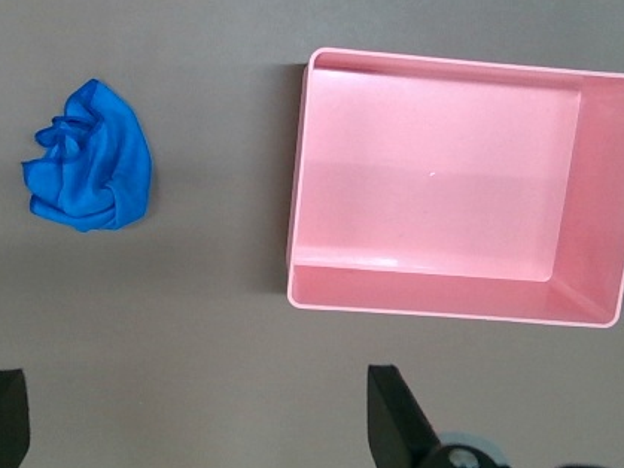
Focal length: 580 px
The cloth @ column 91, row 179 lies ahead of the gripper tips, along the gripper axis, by 42.1 cm.
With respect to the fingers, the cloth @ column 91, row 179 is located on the left.
